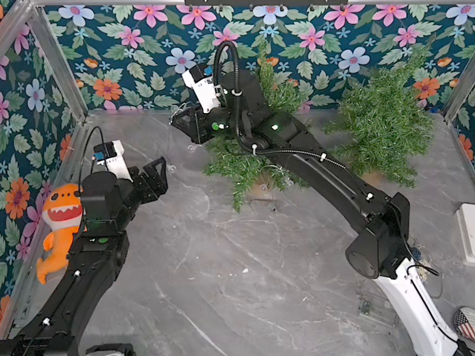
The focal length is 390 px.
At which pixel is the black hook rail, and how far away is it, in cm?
(191, 0), 93.3 cm
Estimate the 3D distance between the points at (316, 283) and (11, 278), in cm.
72.7
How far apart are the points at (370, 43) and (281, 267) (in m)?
0.655
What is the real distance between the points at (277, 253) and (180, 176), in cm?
34.4
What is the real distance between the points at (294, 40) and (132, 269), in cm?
72.7
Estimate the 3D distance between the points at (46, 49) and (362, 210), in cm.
93.7
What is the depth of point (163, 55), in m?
1.100
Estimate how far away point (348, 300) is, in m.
0.864
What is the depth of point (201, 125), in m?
0.737
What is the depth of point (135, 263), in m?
0.926
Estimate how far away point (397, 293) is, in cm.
62.0
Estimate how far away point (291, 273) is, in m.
0.905
